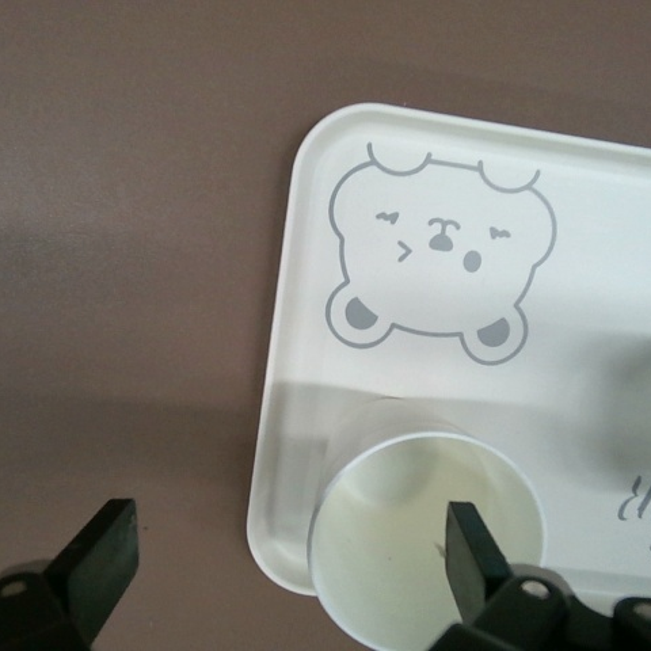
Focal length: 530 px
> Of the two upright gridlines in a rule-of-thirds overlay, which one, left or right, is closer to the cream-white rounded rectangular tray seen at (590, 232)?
right
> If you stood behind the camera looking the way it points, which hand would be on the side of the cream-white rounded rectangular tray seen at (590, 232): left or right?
right
